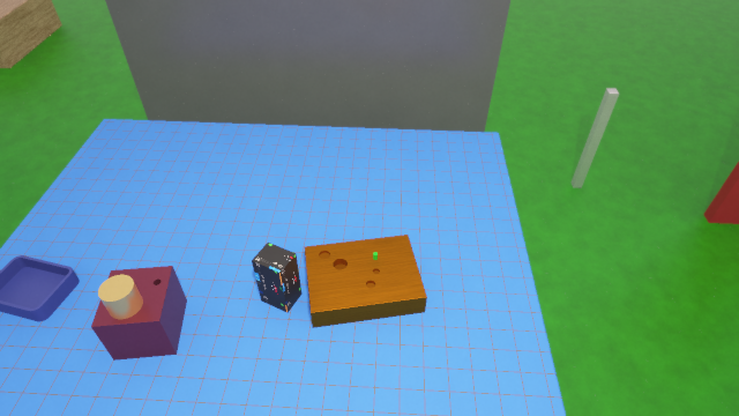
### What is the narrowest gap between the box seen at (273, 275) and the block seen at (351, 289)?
~1 cm

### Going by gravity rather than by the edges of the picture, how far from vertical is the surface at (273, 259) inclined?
~90°

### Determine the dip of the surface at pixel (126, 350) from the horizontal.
~90°

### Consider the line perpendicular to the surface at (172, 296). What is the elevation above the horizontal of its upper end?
~0°

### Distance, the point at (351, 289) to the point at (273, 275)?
~9 cm

